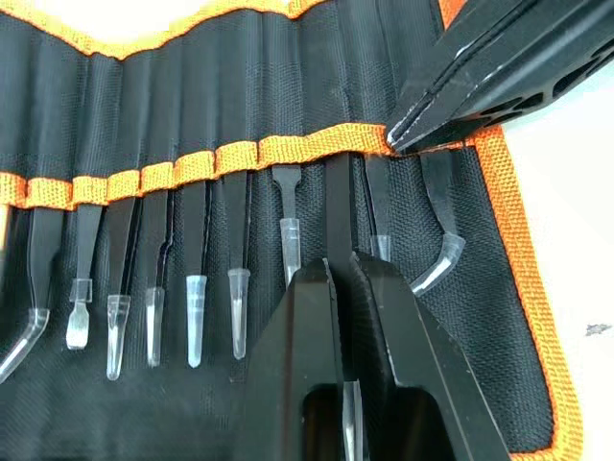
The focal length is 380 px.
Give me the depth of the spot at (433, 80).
It's 9.9 cm away.
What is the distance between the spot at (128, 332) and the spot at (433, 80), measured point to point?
They're about 11.8 cm apart.
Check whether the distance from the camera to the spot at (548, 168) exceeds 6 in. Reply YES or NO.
NO
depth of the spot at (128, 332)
Estimated at 12.0 cm.
